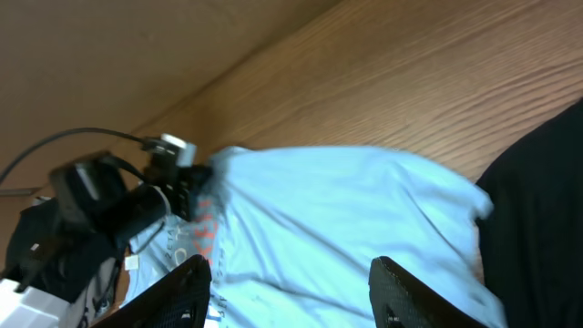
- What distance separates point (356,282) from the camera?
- around 40 cm
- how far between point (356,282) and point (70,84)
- around 55 cm
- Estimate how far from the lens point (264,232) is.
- around 49 cm
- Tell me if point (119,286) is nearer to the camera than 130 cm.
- yep
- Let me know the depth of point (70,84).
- around 49 cm
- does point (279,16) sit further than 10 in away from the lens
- yep
